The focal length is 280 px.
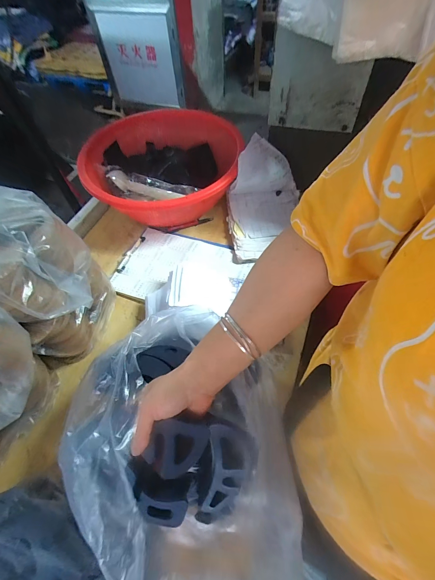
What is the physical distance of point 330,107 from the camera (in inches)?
23.78

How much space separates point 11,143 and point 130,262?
0.793 m

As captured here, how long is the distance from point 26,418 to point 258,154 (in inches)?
28.78

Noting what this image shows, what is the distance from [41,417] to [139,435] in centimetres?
31.8

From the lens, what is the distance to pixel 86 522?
26.2 cm

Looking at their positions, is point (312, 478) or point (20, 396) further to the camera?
point (20, 396)

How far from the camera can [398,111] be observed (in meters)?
0.181

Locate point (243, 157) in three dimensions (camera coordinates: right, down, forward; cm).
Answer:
(6.2, -31.4, 65.5)

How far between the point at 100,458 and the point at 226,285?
16.02 inches

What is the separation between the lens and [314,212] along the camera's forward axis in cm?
25.9

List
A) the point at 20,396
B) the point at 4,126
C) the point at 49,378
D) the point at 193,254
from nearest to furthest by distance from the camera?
the point at 20,396 → the point at 49,378 → the point at 193,254 → the point at 4,126

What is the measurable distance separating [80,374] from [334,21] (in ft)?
2.587

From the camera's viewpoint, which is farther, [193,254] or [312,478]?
[193,254]

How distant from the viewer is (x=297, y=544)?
0.277 metres

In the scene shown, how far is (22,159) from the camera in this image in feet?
3.497

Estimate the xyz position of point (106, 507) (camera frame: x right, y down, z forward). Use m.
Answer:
(-0.104, 0.203, 0.257)

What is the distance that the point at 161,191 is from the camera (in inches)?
27.35

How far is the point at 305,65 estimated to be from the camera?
569 mm

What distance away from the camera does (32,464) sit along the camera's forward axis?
0.451 m

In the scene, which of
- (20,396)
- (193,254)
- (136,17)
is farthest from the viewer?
(136,17)

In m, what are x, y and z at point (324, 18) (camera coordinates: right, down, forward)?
(0.186, -0.473, 0.481)

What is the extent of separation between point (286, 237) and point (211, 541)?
0.365 meters

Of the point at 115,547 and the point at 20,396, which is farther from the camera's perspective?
the point at 20,396
